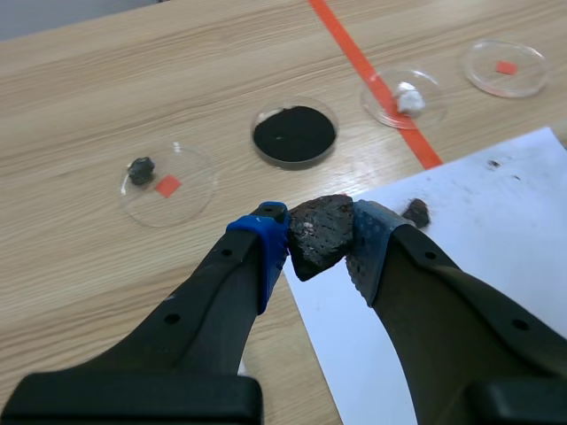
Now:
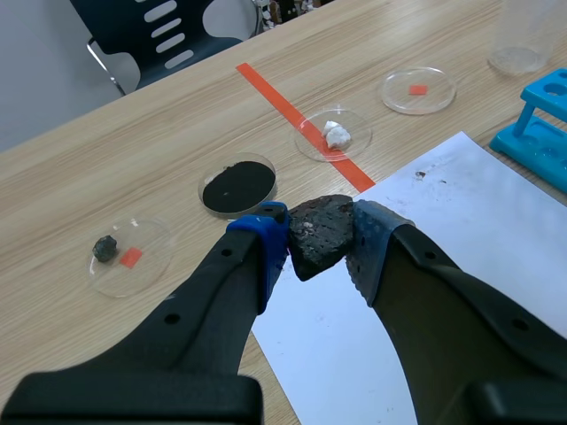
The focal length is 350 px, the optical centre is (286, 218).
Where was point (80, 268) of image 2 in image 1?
[111, 186]
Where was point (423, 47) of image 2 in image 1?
[520, 18]
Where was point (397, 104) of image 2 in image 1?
[480, 79]
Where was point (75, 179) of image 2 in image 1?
[112, 85]
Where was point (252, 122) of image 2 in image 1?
[317, 63]
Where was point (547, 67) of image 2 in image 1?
out of view
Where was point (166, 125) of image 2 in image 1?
[219, 45]
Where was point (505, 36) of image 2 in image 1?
out of view
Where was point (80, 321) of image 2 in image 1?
[107, 243]
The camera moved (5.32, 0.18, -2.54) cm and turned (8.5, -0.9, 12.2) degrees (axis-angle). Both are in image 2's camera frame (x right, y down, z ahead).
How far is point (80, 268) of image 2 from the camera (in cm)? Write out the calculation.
Same point in image 1: (111, 186)
Lens distortion: small
Corrected for the turn = (111, 186) rotated by (-8.5, 0.9, -12.2) degrees = (120, 275)
Shift in x = 120 - 80 = 40 px
Pixels from centre = 120 - 286 = -166 px
Depth = (focal length * move right - pixels from centre * move ahead) / shift = (350 * 5.32 - (-166) * (-2.54)) / 40 = (1862 - 421.64) / 40 = 1440.36 / 40 = 36.0 cm
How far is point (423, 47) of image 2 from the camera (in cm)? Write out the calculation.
Same point in image 1: (520, 18)
Lens distortion: small
Corrected for the turn = (520, 18) rotated by (-8.5, 0.9, -12.2) degrees = (470, 39)
Shift in x = 470 - 423 = 47 px
Pixels from centre = 470 - 286 = 184 px
Depth = (focal length * move right - pixels from centre * move ahead) / shift = (350 * 5.32 - 184 * (-2.54)) / 47 = (1862 - (-467.36)) / 47 = 2329.36 / 47 = 49.6 cm
